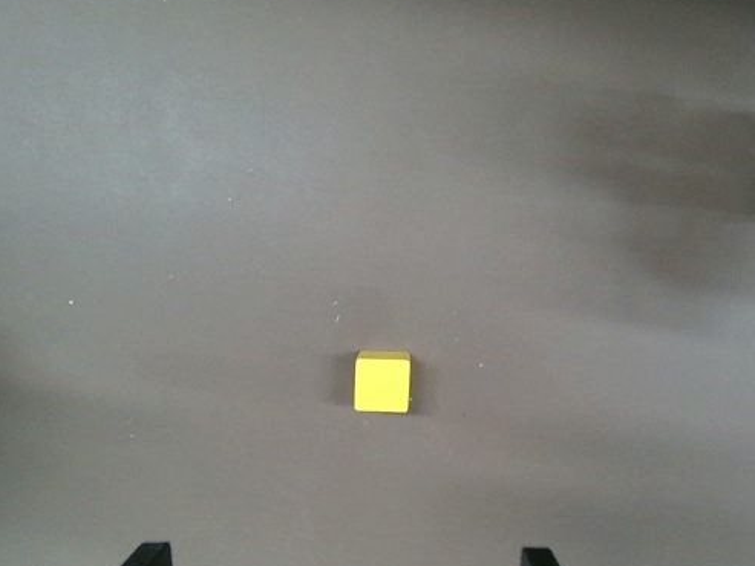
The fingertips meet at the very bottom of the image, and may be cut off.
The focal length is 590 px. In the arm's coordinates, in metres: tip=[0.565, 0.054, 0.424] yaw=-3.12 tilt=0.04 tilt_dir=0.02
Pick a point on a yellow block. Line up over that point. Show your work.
Yellow block: at (382, 383)
Where the gripper would land: (390, 364)
Offset right in the image ~ -0.008 m
Offset up in the image ~ -0.017 m
Image right, in the arm's axes = (cos(yaw), sin(yaw)) = (cos(-3.12), sin(-3.12)) = (-1.000, -0.022)
Image up, in the arm's axes = (-sin(yaw), cos(yaw)) = (0.022, -1.000)
Move = offset right * image right + offset up * image up = -0.008 * (-1.000, -0.022) + (-0.017) * (0.022, -1.000) = (0.008, 0.017) m
New position = tip + move = (0.565, 0.054) + (0.008, 0.017) = (0.573, 0.071) m
Distance to move = sqrt(0.008**2 + 0.017**2) = 0.019 m
Already lined up (within 0.02 m)? 0.019 < 0.02, so yes
